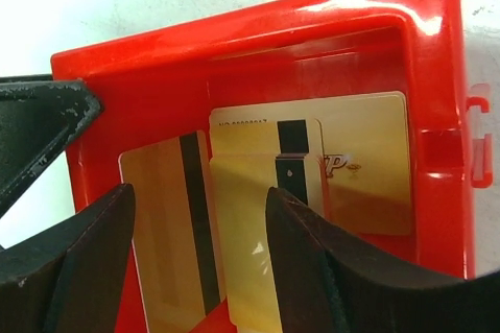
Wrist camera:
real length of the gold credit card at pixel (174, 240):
8.3 cm
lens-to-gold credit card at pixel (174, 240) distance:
17.1 cm
